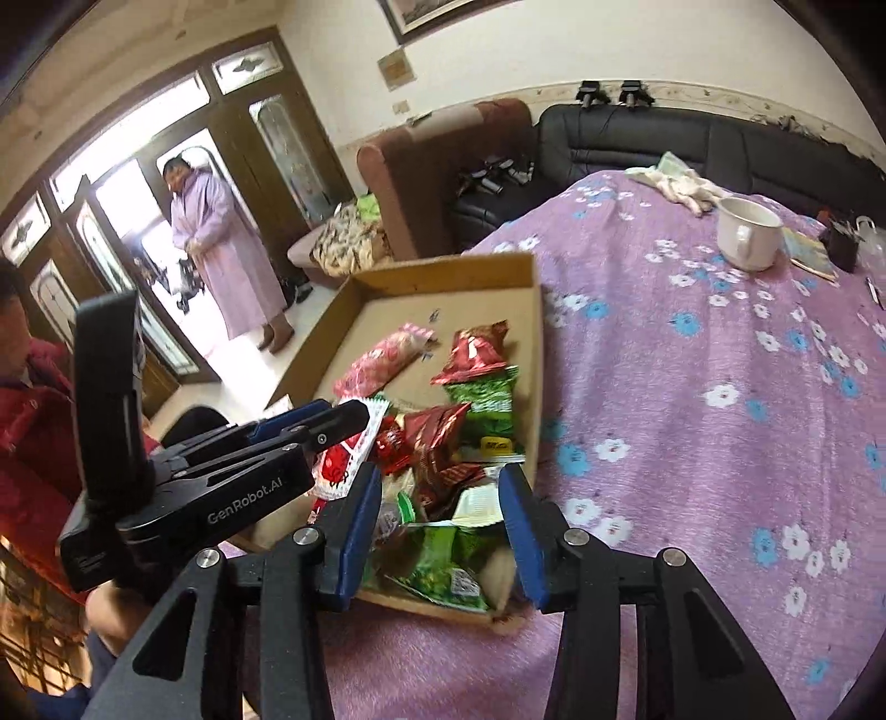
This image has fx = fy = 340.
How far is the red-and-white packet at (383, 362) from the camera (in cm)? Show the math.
Actual size ≈ 2.9 cm
Edges: (371, 349), (395, 376)
Apparent size = √((395 − 371)² + (376 − 349)²) = 36 px
Distance = focal length × actual size / apparent size = 340 × 2.9 / 36 = 27.4 cm
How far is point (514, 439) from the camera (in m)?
0.198
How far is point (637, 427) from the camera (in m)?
0.192
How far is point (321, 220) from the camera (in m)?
2.858
